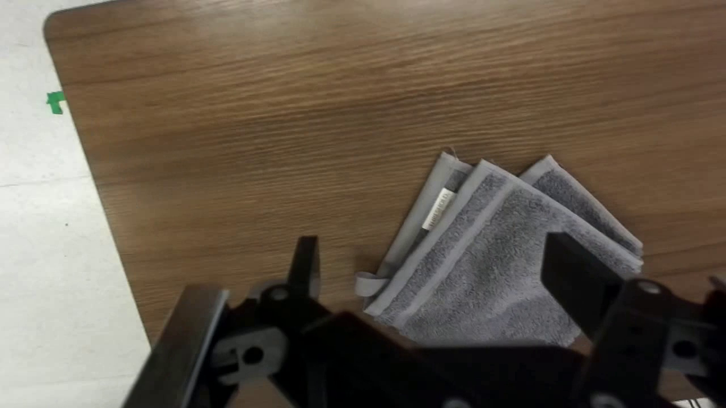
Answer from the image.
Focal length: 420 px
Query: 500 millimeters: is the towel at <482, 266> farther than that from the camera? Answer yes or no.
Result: No
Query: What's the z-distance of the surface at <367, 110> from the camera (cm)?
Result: Around 34.5 centimeters
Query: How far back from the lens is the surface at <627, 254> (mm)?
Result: Around 350 millimeters
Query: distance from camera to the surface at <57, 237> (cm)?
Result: Around 106.5 centimeters
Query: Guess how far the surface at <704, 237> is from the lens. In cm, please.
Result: Around 37.3 centimeters
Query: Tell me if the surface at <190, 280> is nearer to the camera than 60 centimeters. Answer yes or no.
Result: Yes
